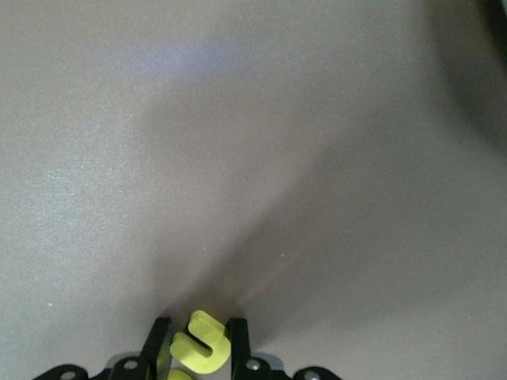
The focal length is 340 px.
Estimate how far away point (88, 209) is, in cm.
14.4
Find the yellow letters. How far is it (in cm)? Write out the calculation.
Pixel: (196, 342)
Edges: (185, 366), (220, 323)
Size in the image = √((220 − 185)² + (366 − 323)²) = 55 px
Real size ≈ 2.4 cm
Depth = focal length × real size ÷ size in the image = 340 × 2.4 ÷ 55 = 14.8 cm
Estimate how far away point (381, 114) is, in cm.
13.7
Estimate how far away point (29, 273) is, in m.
0.150
